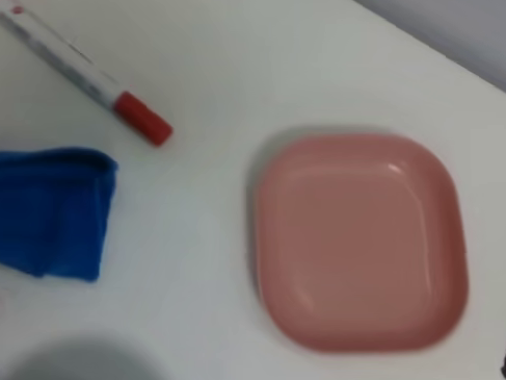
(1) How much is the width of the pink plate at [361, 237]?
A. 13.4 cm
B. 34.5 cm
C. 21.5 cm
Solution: A
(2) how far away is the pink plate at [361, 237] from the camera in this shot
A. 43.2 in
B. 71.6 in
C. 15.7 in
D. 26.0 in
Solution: C
